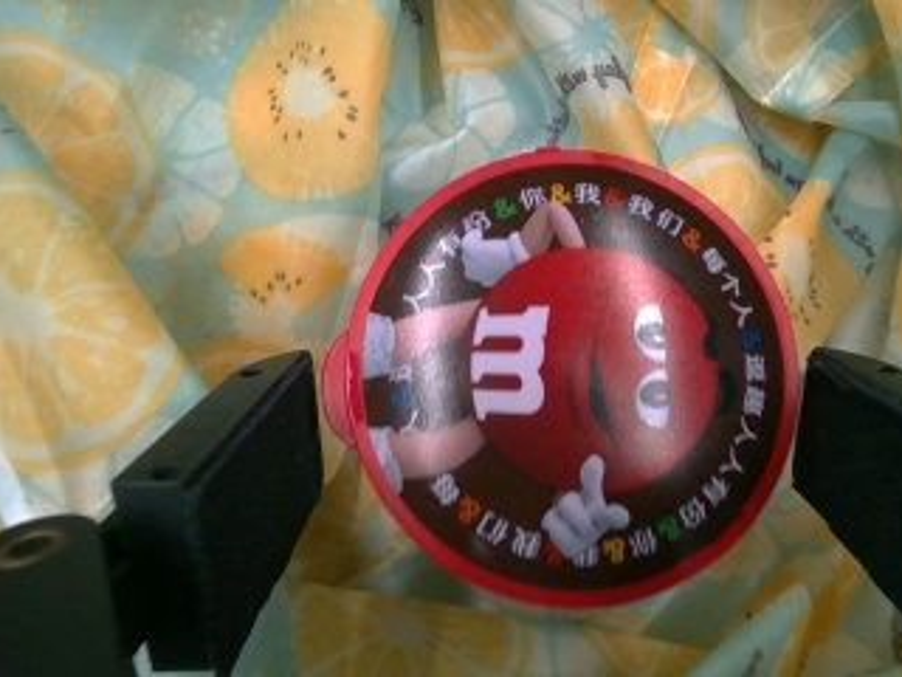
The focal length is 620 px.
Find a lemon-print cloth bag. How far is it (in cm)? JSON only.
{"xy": [178, 153], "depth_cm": 14.1}
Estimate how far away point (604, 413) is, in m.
0.081
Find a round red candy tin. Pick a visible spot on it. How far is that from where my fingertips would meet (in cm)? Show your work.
Where the fingertips would meet: pixel (551, 374), depth ≈ 11.2 cm
Round red candy tin: pixel (559, 385), depth ≈ 8.1 cm
Forward = object depth - fingertip depth = 8.1 - 11.2 = -3.1 cm
Right of the fingertips ≈ -0.1 cm
Down from the fingertips ≈ 0.0 cm
Total distance = sqrt(forward^2 + right^2 + down^2) = sqrt((-3.1)^2 + (-0.1)^2 + 0.0^2) = 3.1 cm
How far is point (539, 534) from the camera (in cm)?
8.0
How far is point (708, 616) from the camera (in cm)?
13.9
